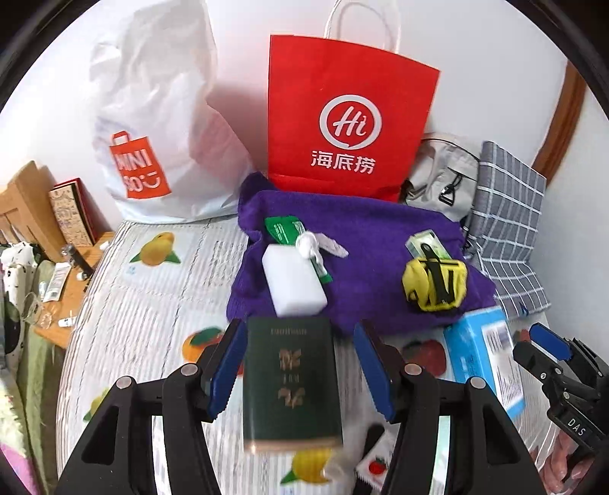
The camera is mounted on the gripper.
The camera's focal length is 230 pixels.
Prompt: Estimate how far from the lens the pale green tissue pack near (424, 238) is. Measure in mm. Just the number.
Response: 334

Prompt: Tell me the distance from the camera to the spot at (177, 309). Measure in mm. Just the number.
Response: 258

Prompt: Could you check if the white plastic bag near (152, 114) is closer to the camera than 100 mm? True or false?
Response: false

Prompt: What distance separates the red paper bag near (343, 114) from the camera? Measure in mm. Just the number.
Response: 262

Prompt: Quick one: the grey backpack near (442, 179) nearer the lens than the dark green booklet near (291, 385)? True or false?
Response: false

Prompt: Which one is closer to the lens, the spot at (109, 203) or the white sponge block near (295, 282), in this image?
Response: white sponge block near (295, 282)

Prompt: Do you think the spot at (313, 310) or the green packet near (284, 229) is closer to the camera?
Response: spot at (313, 310)

